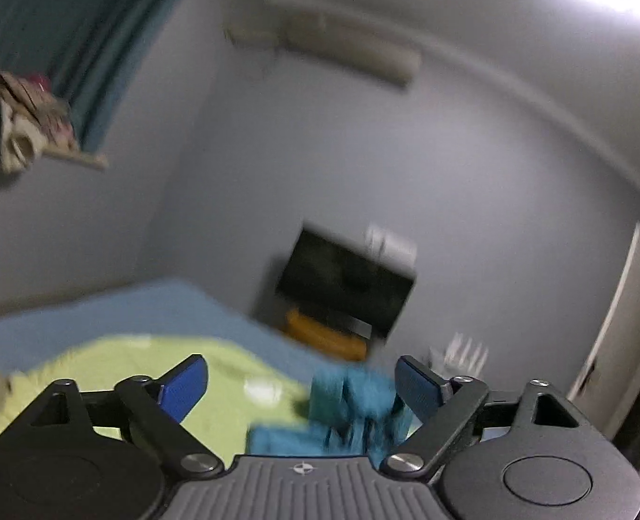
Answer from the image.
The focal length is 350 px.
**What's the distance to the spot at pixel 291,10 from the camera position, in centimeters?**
261.3 cm

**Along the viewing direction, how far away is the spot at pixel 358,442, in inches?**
32.7 in

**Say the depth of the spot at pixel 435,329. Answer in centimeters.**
227.6 cm

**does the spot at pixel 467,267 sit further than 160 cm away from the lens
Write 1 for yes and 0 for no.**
1

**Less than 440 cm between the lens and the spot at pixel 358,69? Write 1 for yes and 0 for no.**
1

